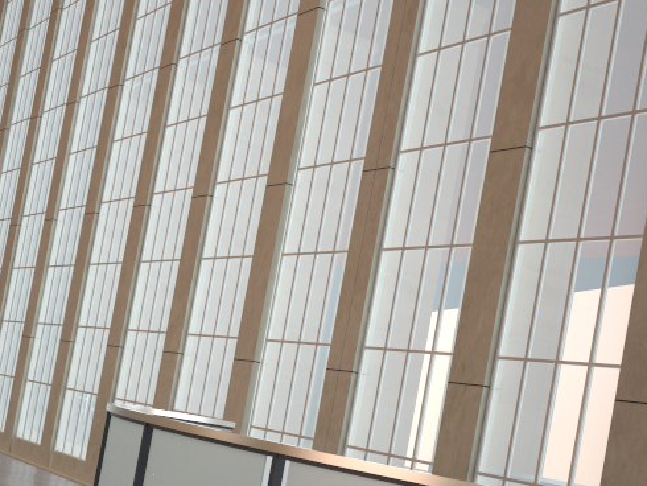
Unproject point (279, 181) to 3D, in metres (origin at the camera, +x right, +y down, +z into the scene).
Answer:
(-0.87, -1.18, 23.08)

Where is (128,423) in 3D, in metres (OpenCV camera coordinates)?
(-2.06, 1.90, 12.14)

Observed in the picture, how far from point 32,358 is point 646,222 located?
22413 millimetres

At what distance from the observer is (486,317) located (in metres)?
17.0

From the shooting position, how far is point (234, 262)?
24.2 meters

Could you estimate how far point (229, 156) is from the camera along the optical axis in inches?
1004

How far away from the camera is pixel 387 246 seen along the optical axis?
1977 cm

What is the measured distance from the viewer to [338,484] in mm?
8886

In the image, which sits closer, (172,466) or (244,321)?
(172,466)

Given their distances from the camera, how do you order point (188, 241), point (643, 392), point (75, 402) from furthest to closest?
1. point (75, 402)
2. point (188, 241)
3. point (643, 392)

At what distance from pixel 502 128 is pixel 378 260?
3324mm

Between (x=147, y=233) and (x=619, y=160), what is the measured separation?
1492 cm

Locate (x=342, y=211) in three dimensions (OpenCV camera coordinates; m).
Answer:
(0.33, -0.54, 21.16)

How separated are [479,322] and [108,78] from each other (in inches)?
736

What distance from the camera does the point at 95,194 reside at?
103ft

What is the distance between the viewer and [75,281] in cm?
3120

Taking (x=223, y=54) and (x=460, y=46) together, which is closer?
(x=460, y=46)

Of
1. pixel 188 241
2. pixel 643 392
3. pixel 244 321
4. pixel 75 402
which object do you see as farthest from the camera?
pixel 75 402

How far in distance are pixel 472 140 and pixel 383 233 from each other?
236 cm

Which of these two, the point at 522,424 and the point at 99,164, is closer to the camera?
the point at 522,424

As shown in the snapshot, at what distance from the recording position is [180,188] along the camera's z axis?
27268 millimetres

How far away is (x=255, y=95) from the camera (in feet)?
82.4

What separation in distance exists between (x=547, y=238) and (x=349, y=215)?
5.18m
